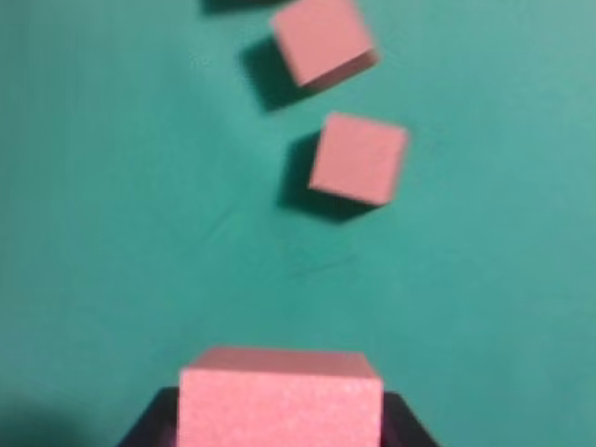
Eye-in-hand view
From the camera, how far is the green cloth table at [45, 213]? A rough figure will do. It's roughly 33 centimetres from the lens.
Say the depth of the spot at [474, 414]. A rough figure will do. Approximately 29 centimetres.
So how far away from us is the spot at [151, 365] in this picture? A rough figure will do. Roughly 32 centimetres from the viewpoint.
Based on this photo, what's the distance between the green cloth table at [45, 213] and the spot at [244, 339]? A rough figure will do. Looks like 12 centimetres.
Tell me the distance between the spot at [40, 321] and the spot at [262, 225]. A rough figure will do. About 13 centimetres, straight-line.
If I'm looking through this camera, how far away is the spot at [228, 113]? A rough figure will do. 31 centimetres or so.
